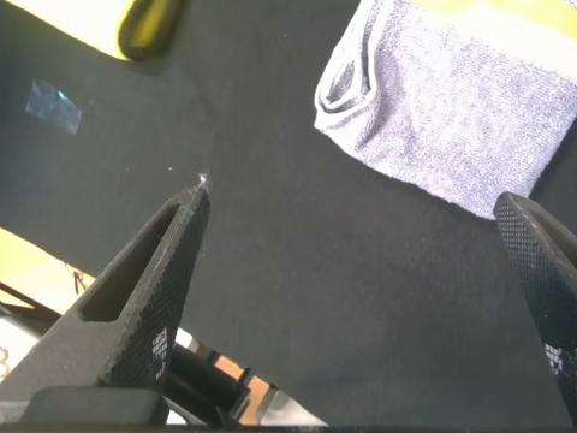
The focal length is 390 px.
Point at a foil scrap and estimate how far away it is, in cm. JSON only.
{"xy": [53, 102], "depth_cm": 37.3}
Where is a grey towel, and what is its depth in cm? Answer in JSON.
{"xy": [459, 108], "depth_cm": 25.7}
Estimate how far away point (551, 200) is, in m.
0.295
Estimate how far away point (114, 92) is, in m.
0.357
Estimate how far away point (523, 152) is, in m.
0.250
